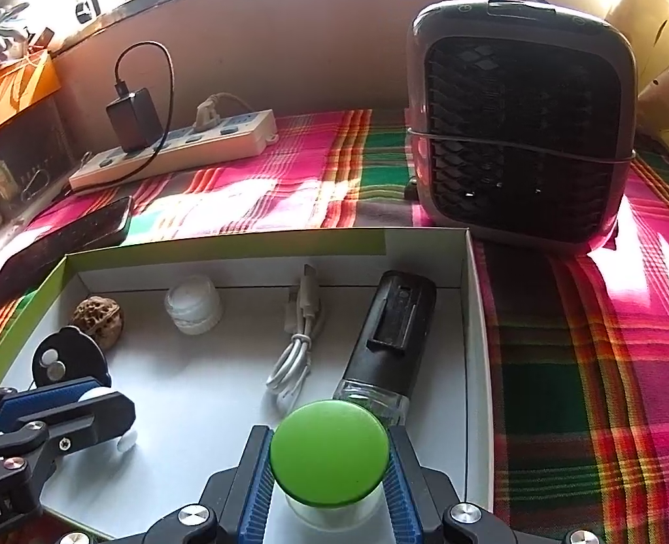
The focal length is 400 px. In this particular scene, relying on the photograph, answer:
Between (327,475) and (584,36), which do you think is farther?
(584,36)

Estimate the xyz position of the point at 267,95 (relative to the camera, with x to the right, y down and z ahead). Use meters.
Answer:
(-0.084, -0.234, 0.490)

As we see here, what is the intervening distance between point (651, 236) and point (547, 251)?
10.0cm

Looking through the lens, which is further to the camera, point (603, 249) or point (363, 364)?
point (603, 249)

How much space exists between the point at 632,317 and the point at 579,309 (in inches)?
1.26

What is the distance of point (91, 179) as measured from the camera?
400 mm

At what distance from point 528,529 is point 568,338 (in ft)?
0.296

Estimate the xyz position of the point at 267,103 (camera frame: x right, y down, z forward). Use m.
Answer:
(-0.085, -0.225, 0.497)

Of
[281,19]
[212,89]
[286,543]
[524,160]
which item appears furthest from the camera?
[212,89]

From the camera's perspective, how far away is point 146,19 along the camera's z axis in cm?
43.7

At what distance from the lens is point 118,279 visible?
224mm

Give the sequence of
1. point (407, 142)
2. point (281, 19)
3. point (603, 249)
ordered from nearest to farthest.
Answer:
point (603, 249) < point (407, 142) < point (281, 19)

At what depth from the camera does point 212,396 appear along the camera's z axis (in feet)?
0.530

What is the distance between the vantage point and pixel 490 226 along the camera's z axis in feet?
0.658

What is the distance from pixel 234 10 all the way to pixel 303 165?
0.281 metres

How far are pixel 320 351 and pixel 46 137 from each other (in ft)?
1.956

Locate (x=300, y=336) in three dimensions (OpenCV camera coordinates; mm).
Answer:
(-14, 27, 169)

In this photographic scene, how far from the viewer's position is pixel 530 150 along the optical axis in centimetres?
16.7

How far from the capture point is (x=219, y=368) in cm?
17.3

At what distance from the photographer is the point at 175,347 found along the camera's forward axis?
7.37 inches

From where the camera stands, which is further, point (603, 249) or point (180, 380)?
point (603, 249)

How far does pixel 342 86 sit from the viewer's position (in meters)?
0.470

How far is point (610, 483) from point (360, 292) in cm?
14.0
